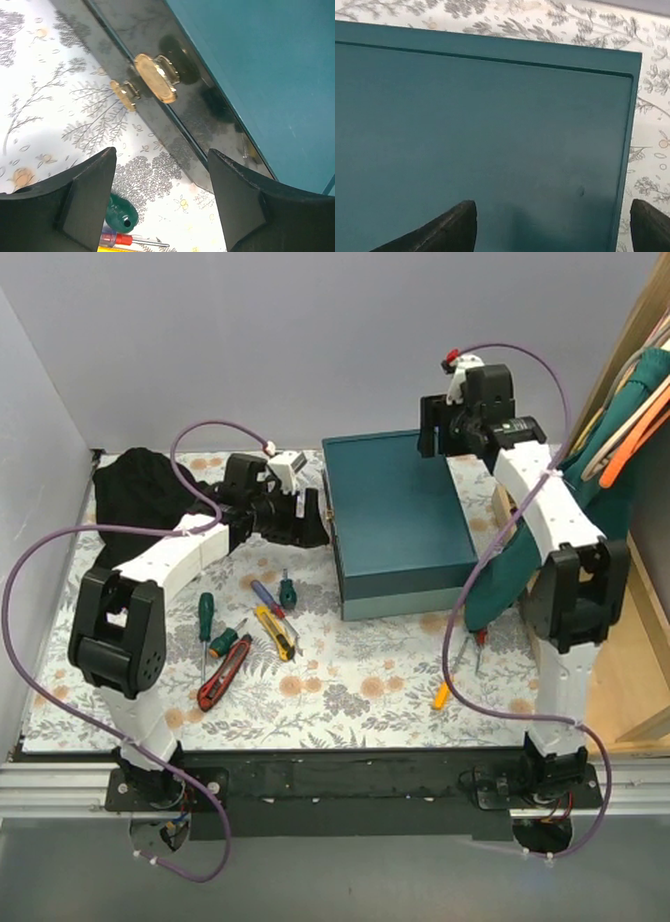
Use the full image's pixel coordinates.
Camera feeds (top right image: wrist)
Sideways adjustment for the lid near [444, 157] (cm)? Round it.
7 to the left
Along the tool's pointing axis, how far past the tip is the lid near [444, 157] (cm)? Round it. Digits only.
6
